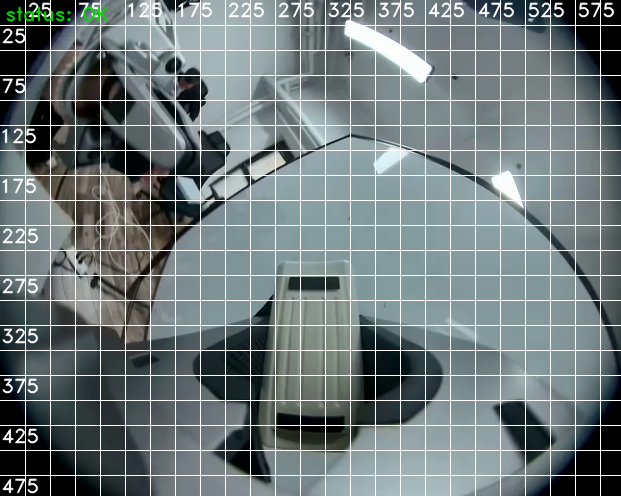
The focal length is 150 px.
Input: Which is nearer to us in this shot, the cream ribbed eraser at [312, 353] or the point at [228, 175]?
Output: cream ribbed eraser at [312, 353]
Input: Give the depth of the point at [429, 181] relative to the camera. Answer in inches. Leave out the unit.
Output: 7.2
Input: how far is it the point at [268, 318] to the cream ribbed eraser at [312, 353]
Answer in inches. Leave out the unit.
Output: 1.3
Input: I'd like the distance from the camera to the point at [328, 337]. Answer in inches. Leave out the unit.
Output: 2.8
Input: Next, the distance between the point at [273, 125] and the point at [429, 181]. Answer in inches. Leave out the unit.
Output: 118.1
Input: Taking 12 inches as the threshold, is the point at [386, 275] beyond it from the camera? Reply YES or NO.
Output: NO
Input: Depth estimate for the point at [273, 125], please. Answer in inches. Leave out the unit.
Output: 84.5
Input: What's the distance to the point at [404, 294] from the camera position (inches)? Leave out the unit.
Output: 4.6
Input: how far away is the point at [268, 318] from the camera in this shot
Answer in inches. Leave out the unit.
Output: 3.3
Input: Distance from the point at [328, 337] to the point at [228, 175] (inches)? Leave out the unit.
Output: 120.5
